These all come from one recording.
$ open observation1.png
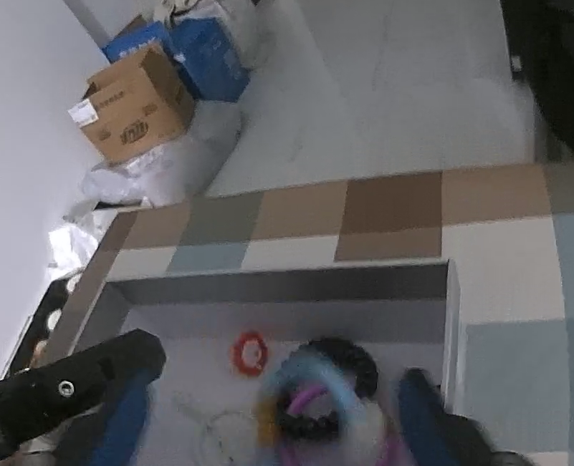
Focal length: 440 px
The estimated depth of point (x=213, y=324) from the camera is 230 millimetres.
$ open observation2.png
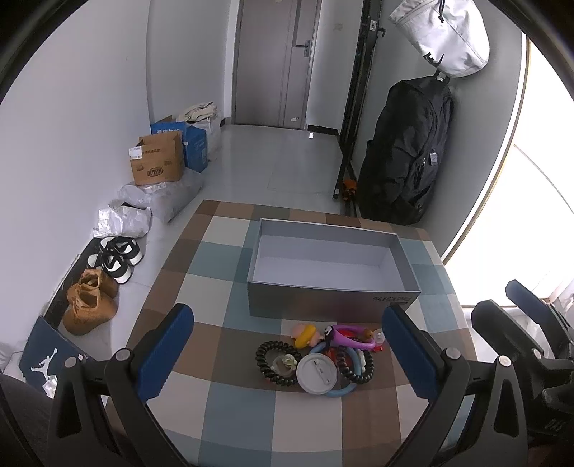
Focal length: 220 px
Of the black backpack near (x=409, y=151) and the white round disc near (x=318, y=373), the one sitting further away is the black backpack.
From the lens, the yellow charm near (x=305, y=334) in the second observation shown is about 200 millimetres away.
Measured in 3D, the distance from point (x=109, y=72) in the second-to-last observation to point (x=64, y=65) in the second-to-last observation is 140 millimetres.
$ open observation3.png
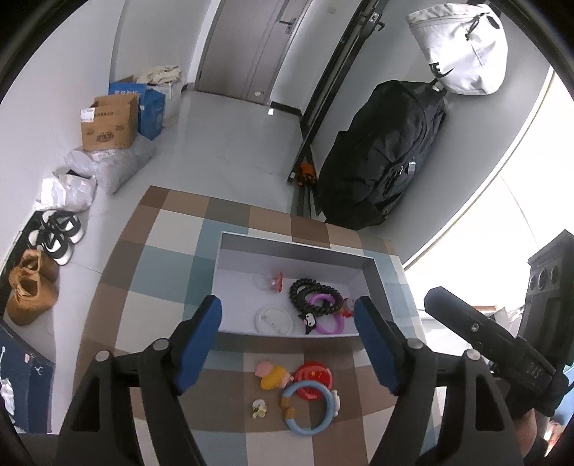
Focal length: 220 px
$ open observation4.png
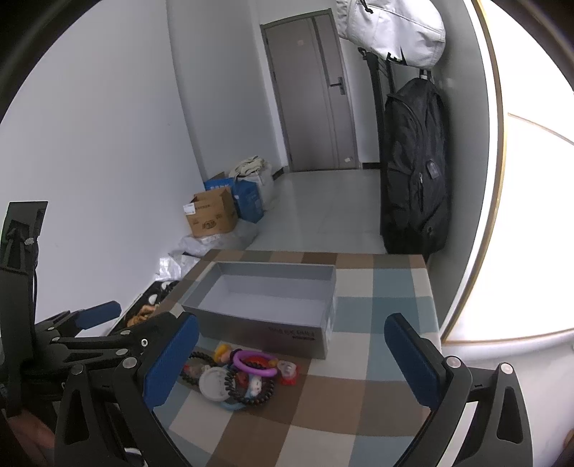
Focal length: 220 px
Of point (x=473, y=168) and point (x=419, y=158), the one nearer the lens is point (x=473, y=168).
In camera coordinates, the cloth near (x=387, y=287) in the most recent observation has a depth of 296 millimetres.
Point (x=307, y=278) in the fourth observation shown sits 290 millimetres from the camera.
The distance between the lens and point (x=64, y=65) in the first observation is 1071 millimetres.
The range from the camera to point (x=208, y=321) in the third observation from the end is 220 millimetres.
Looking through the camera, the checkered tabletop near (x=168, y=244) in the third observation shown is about 235 millimetres away.
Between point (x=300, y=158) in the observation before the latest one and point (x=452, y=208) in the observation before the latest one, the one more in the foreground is point (x=452, y=208) in the observation before the latest one.
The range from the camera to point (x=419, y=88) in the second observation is 355 millimetres.
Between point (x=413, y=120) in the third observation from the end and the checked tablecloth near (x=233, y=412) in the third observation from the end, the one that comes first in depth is the checked tablecloth near (x=233, y=412) in the third observation from the end.
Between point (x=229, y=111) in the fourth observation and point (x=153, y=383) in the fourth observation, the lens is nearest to point (x=153, y=383) in the fourth observation.
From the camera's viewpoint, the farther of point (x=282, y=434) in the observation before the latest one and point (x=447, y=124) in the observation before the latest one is point (x=447, y=124) in the observation before the latest one.
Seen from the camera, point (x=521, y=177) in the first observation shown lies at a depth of 231 millimetres.
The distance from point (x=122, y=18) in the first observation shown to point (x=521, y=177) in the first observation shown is 1449 millimetres.
